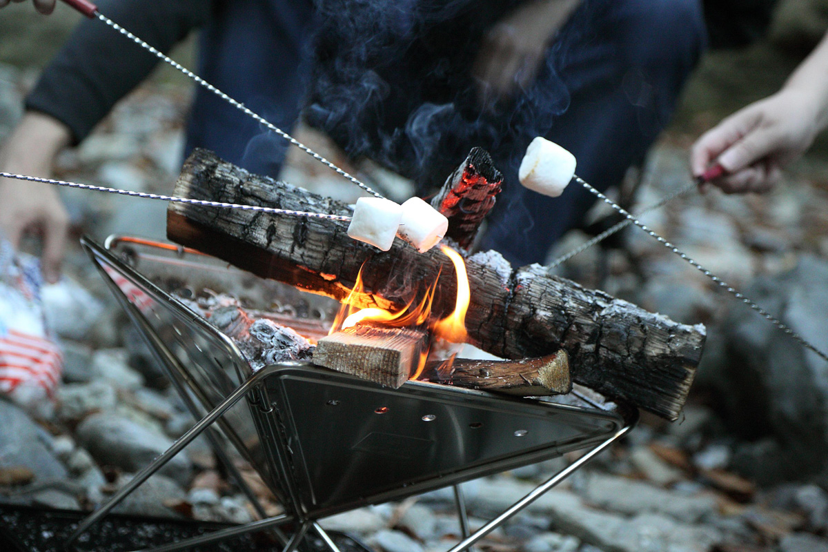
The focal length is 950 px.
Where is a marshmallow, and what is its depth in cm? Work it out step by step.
Pixel: (546, 167)
Opposite edges: (531, 141), (560, 194)
Apparent size = √((560 − 531)² + (194 − 141)²) = 60 px
Physical size ≈ 3.3 cm
Distance = focal length × physical size / apparent size = 950 × 3.3 / 60 = 52.2 cm
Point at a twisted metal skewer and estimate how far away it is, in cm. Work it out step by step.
Pixel: (235, 103)
Opposite edges: (94, 13), (379, 197)
Apparent size = √((379 − 94)² + (197 − 13)²) = 339 px
Physical size ≈ 17.9 cm
Distance = focal length × physical size / apparent size = 950 × 17.9 / 339 = 50.2 cm
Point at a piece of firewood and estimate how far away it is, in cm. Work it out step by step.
Pixel: (399, 274)
Opposite edges: (175, 191), (693, 373)
Apparent size = √((693 − 175)² + (373 − 191)²) = 549 px
Physical size ≈ 29.2 cm
Distance = focal length × physical size / apparent size = 950 × 29.2 / 549 = 50.5 cm
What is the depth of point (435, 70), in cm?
72.4
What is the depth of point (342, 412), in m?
0.468
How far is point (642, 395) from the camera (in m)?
0.489
